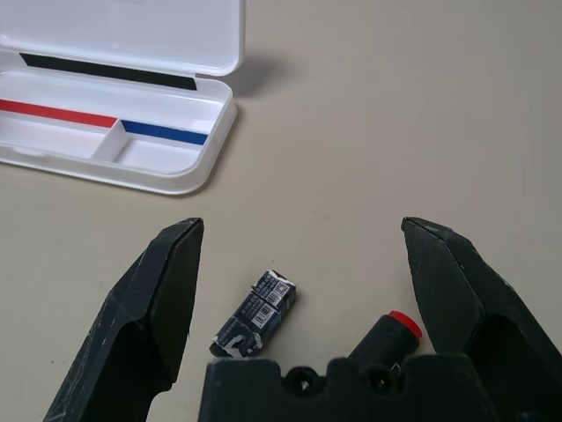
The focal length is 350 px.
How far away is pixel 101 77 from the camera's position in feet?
0.802

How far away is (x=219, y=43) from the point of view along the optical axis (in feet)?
0.726

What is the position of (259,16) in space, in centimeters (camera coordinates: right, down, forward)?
(-1.9, -17.1, 30.2)

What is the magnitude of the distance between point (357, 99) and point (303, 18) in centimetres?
11.5

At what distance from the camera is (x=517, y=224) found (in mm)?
184

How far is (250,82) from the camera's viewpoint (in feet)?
0.824

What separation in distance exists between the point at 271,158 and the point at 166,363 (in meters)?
0.146

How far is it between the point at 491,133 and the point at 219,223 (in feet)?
0.595

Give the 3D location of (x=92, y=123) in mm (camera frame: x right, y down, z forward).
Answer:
(-120, -55, 217)

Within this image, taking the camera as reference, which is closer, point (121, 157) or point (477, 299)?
point (477, 299)

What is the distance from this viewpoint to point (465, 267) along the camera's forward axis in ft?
0.286

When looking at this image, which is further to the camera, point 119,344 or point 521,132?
point 521,132

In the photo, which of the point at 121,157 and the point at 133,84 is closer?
the point at 121,157

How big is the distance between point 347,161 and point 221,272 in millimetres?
99

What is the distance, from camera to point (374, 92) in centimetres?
24.5

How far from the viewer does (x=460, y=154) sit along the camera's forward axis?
212mm

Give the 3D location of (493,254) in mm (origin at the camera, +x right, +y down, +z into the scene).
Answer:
(107, 22, 174)

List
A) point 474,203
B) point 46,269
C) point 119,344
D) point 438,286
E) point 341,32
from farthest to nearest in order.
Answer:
point 341,32 → point 474,203 → point 46,269 → point 438,286 → point 119,344

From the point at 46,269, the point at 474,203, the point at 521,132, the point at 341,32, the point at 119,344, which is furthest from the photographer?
the point at 341,32

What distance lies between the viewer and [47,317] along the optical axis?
6.05 inches

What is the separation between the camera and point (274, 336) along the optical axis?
0.151 metres

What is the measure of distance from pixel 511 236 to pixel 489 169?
0.046 meters

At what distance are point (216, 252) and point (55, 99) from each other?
0.548 ft
